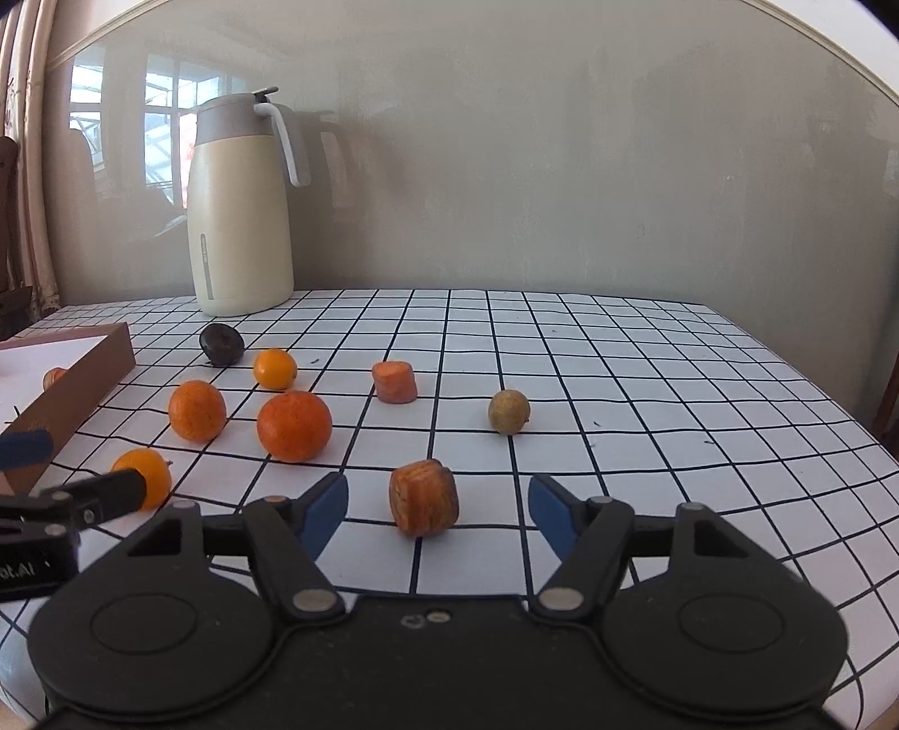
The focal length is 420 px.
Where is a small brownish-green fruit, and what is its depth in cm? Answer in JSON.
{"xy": [508, 411], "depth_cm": 24.5}
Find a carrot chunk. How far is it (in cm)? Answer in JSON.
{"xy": [425, 496], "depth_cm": 16.8}
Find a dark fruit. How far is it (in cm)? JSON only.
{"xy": [222, 344], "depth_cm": 33.0}
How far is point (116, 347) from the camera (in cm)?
30.6
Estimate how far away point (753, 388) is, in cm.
30.4
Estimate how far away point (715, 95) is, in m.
0.408
